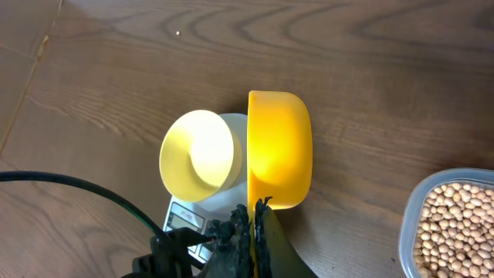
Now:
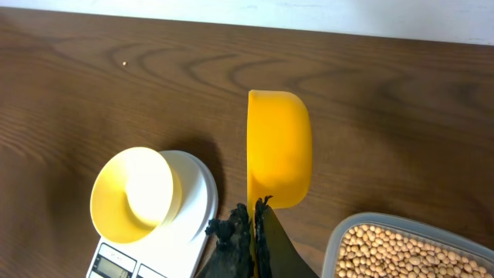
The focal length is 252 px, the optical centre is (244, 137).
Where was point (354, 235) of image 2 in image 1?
[441, 194]
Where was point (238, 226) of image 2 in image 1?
on the gripper
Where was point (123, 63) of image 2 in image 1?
[177, 33]
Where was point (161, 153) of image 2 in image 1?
[222, 116]
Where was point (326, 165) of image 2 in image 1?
[402, 119]
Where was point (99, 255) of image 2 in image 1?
[171, 212]
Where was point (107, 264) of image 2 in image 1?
[179, 221]
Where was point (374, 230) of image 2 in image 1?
[470, 189]
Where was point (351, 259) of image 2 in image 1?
[437, 222]
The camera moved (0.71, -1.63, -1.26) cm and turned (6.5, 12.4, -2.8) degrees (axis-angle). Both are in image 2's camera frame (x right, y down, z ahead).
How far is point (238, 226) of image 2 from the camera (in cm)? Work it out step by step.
Same point in image 1: it moves with the camera, so can't triangulate
Depth by eye: about 8.2 cm
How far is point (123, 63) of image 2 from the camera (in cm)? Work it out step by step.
Same point in image 1: (177, 33)
Lens distortion: small
With the camera's turn undone = (177, 33) rotated by (-6.5, -12.4, 2.8) degrees = (123, 54)
Shift in y = 54 - 63 = -9 px, too small to triangulate
Depth by eye: about 49.9 cm
